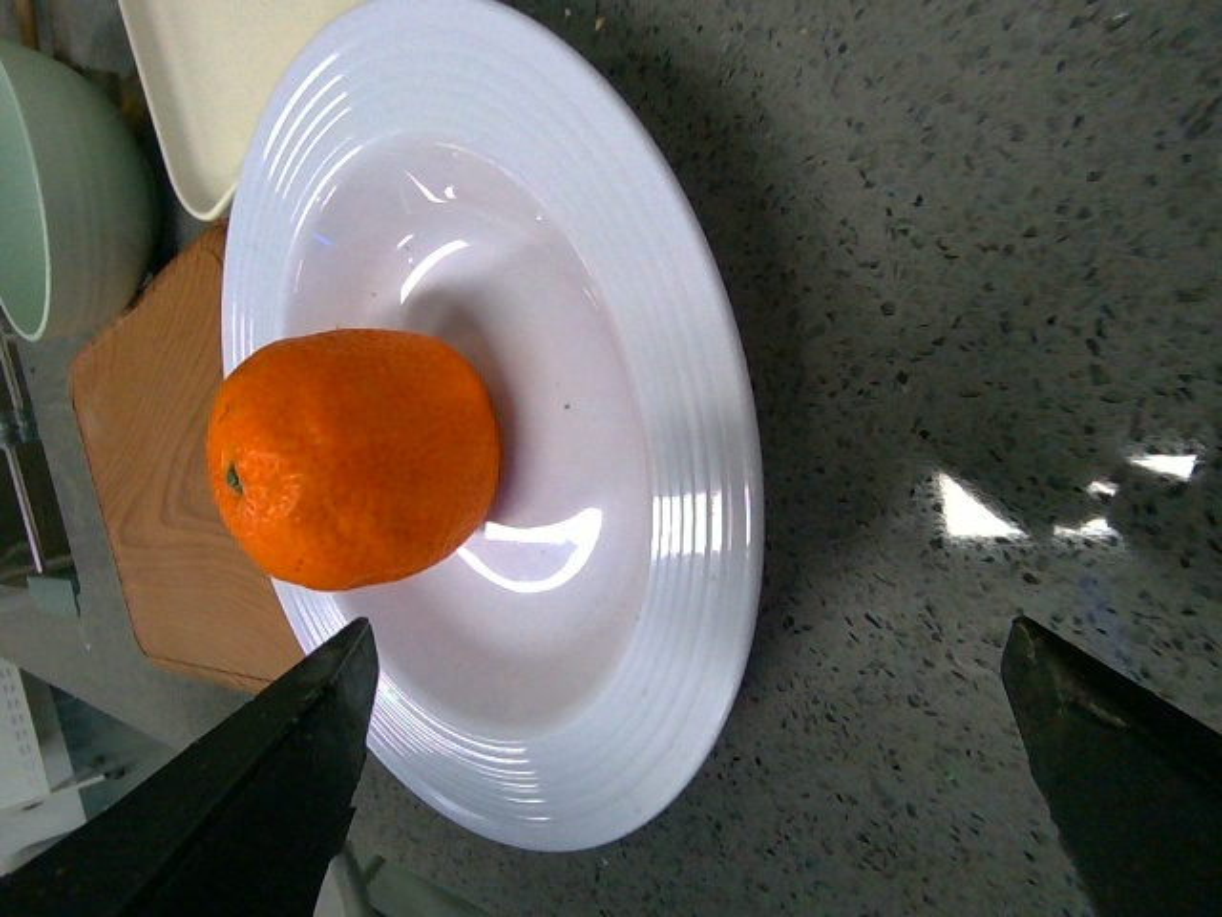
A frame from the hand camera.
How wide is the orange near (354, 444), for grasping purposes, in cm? 7.4 cm.
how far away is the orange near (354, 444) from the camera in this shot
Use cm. 17.5 cm.
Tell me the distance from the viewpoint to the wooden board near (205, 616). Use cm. 41.1 cm.
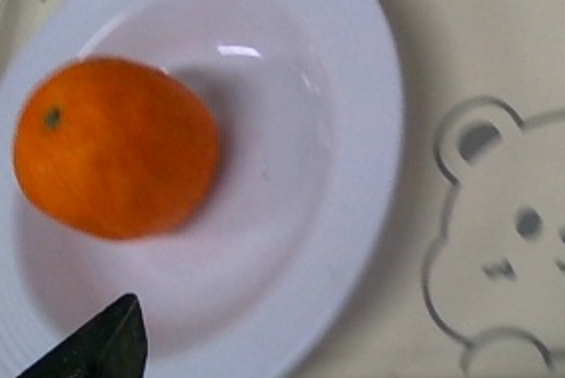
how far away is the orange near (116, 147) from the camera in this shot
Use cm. 29.3 cm.
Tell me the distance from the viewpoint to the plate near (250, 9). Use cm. 35.8 cm.
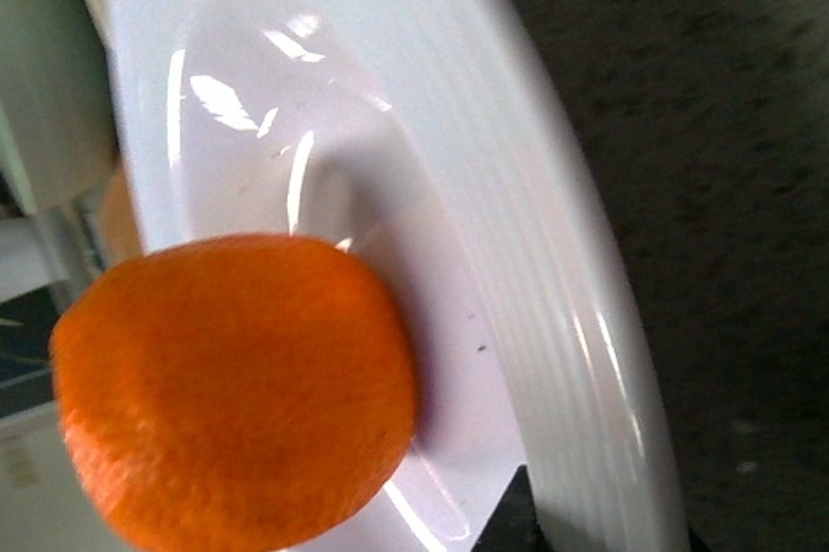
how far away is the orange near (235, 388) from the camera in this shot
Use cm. 12.8 cm.
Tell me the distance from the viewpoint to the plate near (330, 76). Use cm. 13.9 cm.
